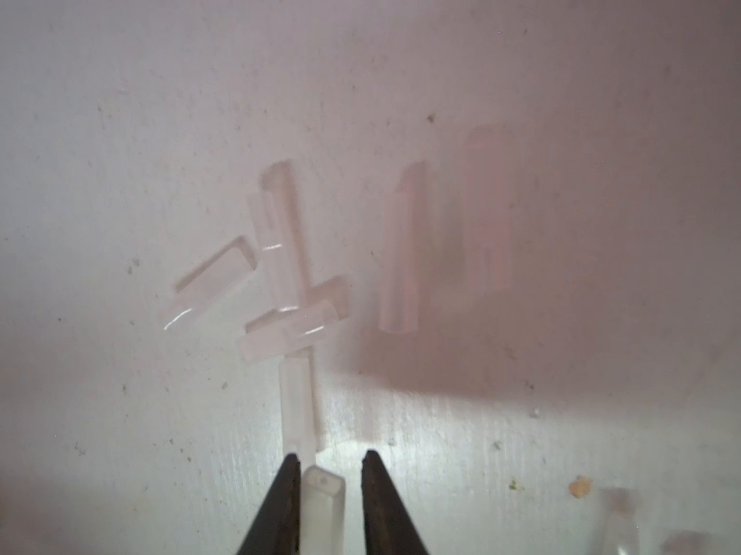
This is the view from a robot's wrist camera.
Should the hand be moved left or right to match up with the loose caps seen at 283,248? Left.
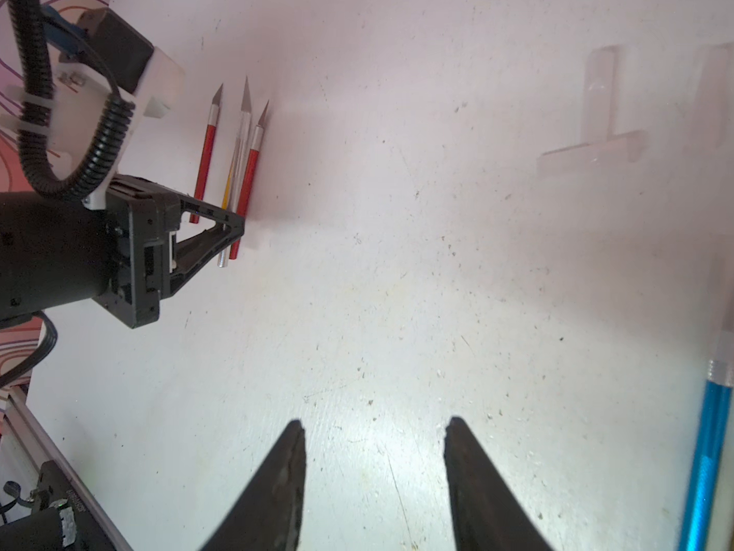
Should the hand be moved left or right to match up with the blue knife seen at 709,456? Right.
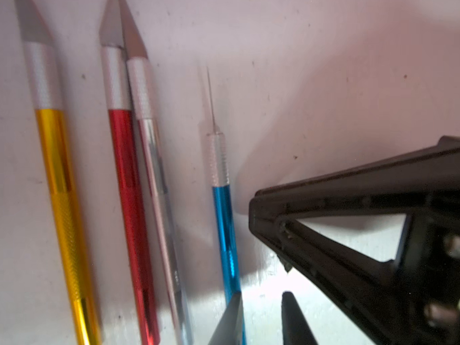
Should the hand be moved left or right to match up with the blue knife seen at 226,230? Left.
